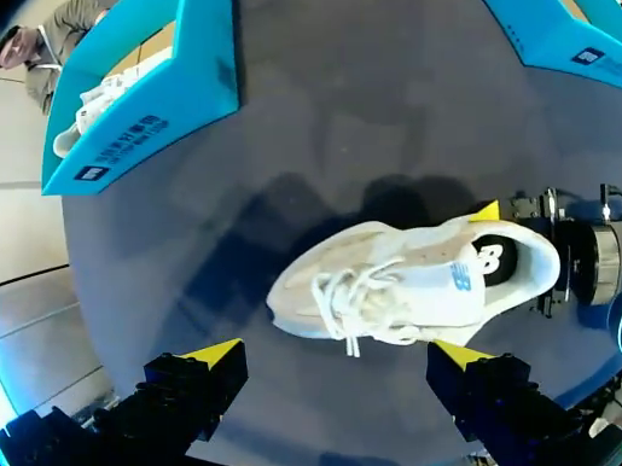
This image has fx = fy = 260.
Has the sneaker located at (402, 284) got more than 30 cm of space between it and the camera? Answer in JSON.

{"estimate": false}

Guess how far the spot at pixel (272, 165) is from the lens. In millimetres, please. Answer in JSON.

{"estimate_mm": 296}

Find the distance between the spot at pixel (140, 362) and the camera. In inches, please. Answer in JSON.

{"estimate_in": 15.4}

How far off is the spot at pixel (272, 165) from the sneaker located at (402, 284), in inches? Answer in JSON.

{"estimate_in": 7.9}

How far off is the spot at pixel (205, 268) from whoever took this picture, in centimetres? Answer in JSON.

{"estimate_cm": 32.7}

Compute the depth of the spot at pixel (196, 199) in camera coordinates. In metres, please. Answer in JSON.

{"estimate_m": 0.322}

